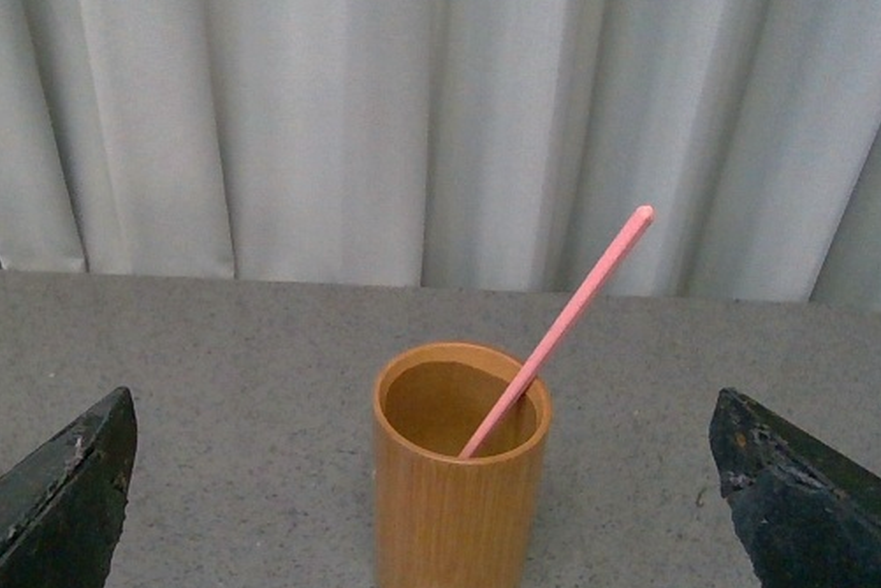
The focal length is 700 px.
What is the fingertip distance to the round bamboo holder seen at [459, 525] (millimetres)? 239 millimetres
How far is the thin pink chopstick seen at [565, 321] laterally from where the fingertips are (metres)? 0.086 metres to the right
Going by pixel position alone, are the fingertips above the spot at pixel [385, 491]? yes
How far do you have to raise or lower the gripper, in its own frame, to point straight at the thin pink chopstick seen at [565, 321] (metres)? 0.114 metres down
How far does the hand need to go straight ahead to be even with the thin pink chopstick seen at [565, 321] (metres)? 0.178 metres
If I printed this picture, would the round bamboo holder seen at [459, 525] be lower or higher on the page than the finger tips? lower
